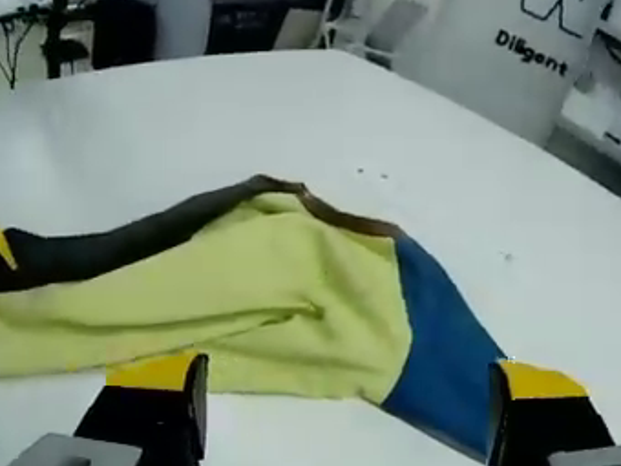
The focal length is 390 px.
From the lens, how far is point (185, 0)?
6.251ft

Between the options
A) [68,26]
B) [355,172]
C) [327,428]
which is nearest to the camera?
[327,428]

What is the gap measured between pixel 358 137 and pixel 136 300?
0.45 m

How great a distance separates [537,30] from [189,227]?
2.56 m

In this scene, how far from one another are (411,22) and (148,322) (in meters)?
2.12

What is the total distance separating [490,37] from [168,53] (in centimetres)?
211.7

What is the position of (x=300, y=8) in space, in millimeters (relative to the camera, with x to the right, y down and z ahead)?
(-82, -1459, 2220)

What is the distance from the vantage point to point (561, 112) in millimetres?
1566

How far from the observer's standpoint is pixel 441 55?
7.759ft

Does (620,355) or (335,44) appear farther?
(335,44)

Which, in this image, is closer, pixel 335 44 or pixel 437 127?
pixel 437 127

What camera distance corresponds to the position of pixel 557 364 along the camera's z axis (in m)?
0.31

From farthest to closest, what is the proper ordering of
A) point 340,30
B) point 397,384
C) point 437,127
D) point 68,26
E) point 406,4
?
point 68,26
point 340,30
point 406,4
point 437,127
point 397,384

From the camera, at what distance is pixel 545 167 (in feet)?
2.45

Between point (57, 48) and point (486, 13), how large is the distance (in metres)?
2.46

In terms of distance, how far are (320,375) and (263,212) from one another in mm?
171

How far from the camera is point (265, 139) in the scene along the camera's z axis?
52.2 cm

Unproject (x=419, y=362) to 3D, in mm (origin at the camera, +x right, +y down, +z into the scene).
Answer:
(83, 103, 282)

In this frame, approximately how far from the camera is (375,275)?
1.103 ft

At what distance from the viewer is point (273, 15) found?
2.14m

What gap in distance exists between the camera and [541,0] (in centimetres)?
180.5

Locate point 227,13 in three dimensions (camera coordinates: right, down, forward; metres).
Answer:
(-0.504, -1.255, 1.948)

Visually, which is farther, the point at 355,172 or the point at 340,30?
the point at 340,30
